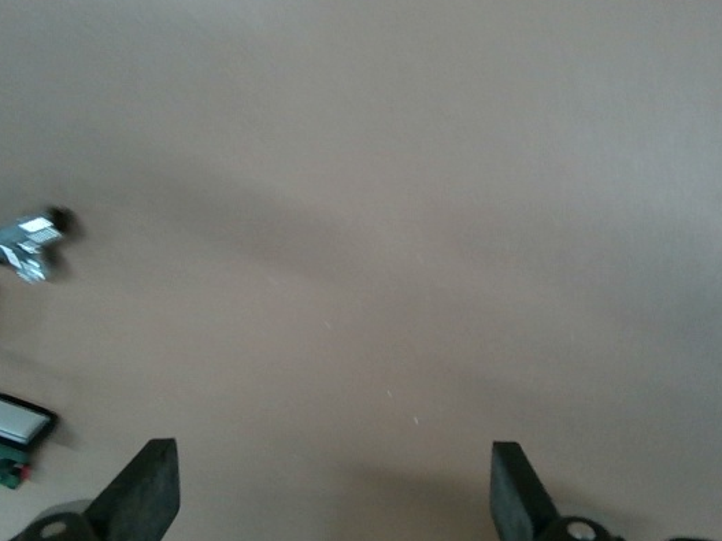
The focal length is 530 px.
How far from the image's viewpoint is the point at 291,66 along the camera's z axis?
27.9cm

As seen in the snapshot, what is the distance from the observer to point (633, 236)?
0.962 ft

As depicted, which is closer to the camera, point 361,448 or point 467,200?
point 467,200

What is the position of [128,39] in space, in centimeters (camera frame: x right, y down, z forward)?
(-12.3, -12.3, 28.1)

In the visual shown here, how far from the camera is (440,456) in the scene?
1.139 feet

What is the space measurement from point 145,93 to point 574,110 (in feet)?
0.75

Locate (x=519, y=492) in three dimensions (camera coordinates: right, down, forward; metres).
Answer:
(0.036, 0.050, 0.119)

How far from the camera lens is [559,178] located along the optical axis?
0.29 m

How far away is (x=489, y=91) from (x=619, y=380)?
19.0cm

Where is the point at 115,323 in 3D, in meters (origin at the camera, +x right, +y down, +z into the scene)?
(-0.154, 0.034, 0.334)

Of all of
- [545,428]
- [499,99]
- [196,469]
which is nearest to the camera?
[499,99]

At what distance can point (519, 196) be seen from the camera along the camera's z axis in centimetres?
29.1

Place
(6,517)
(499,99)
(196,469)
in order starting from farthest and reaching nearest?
1. (6,517)
2. (196,469)
3. (499,99)

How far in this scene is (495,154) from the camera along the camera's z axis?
0.934 feet

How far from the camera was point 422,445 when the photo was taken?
0.35 m

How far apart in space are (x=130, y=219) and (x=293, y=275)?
101 millimetres

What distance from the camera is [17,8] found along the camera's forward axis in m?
0.28

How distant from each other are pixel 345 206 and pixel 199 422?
177 millimetres

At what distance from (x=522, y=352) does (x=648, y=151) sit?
0.13 m

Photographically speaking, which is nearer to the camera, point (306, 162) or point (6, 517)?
point (306, 162)

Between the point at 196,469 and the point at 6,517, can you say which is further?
the point at 6,517

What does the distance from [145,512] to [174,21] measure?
0.24 m

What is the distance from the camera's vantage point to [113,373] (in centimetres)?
34.6
